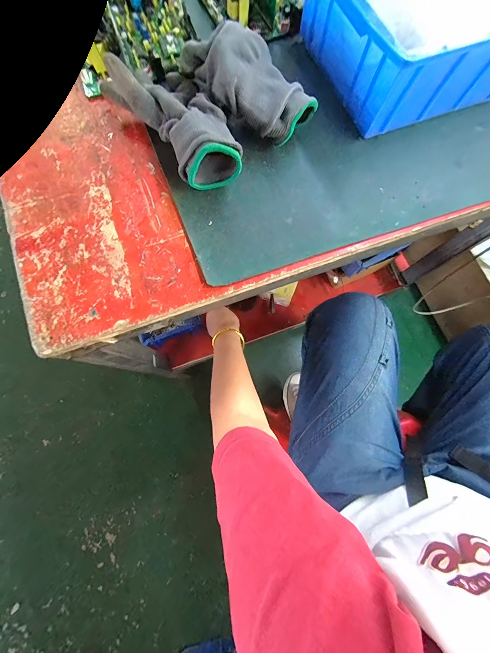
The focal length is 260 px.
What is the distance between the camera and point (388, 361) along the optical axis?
0.402 m

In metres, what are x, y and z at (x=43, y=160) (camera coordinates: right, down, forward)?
(-0.236, -0.194, 0.299)

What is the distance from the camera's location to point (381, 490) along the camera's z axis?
34.7 cm

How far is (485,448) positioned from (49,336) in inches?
23.99

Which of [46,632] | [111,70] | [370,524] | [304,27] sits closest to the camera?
[111,70]

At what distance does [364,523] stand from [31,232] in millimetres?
507

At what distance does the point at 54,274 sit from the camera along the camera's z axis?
0.269 metres

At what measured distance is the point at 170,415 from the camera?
1038mm

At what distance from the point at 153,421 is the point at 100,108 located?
95.9 centimetres

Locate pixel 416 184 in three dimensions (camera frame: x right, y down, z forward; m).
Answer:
(0.209, -0.172, 0.311)

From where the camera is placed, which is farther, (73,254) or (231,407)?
(231,407)

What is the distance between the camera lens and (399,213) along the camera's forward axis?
0.301m

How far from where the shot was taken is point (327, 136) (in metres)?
0.311

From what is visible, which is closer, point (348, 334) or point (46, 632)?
point (348, 334)

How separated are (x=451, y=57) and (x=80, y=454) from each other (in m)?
1.283

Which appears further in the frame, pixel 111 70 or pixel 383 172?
pixel 383 172

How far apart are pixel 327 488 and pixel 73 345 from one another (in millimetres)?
363

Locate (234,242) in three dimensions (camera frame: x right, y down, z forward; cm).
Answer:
(-1.1, -9.3, 28.3)

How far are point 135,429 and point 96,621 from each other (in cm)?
55.3

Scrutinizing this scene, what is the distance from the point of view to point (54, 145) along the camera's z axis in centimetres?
30.5

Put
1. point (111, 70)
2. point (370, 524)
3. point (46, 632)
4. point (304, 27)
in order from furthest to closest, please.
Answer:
point (46, 632) → point (304, 27) → point (370, 524) → point (111, 70)

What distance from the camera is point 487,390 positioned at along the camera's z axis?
1.430 ft

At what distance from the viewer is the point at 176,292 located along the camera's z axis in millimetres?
269
